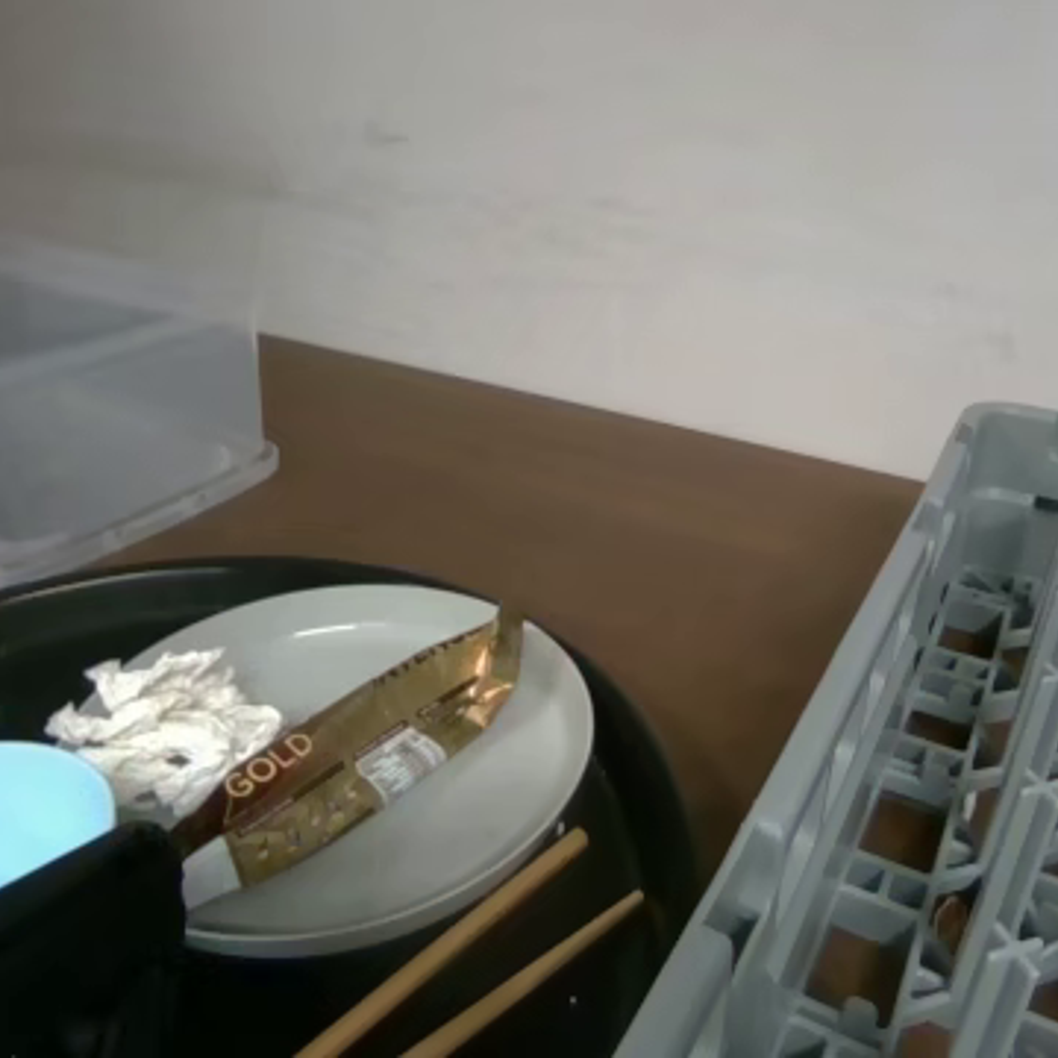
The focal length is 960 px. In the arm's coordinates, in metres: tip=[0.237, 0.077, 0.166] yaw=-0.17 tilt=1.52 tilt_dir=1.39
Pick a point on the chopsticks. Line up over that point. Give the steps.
Chopsticks: pixel (468, 927)
Where the gripper would land: below the picture
Offset right in the picture ≈ -0.042 m
Offset up in the picture ≈ 0.132 m
Picture right, in the arm's axes = (cos(yaw), sin(yaw)) = (cos(-0.17), sin(-0.17)) = (0.986, -0.169)
Picture up, in the arm's axes = (-sin(yaw), cos(yaw)) = (0.169, 0.986)
Move = offset right × picture right + offset up × picture up = -0.042 × (0.986, -0.169) + 0.132 × (0.169, 0.986) = (-0.019, 0.137) m
New position = tip + move = (0.237, 0.077) + (-0.019, 0.137) = (0.218, 0.214) m
Length of the move = √((-0.019)² + 0.137²) = 0.138 m
Already lined up (within 0.02 m)? 0.138 ≥ 0.02, so no
